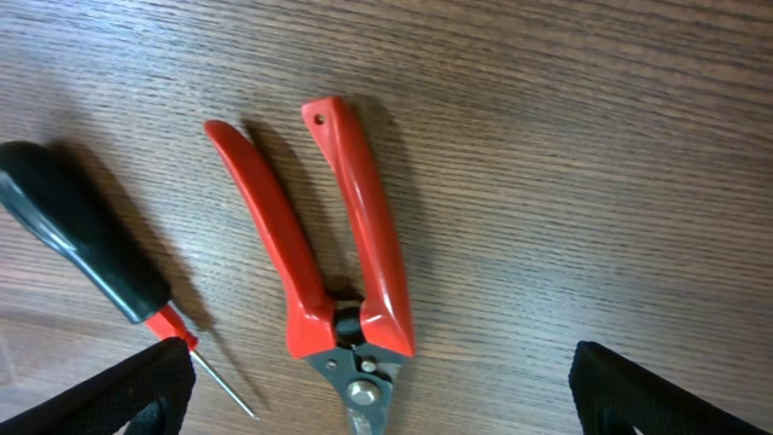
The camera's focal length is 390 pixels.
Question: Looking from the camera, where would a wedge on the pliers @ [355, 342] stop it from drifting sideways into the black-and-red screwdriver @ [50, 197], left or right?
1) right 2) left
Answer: 2)

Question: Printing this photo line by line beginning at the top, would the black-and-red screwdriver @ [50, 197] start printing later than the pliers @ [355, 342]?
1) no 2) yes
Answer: 1)

